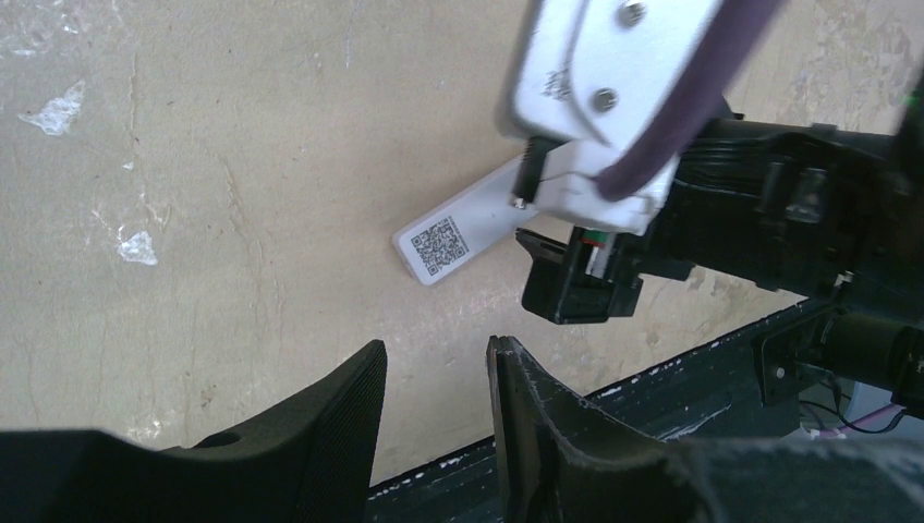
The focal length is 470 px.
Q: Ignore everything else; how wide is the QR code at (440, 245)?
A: Something like 2.7 cm.
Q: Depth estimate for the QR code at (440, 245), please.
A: 27.7 cm, roughly.
